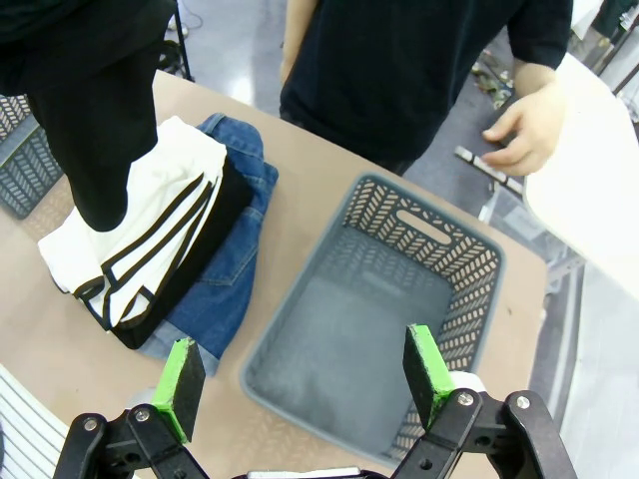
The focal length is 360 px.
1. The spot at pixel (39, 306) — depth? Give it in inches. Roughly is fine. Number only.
16
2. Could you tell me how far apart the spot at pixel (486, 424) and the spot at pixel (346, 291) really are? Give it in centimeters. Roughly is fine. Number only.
41
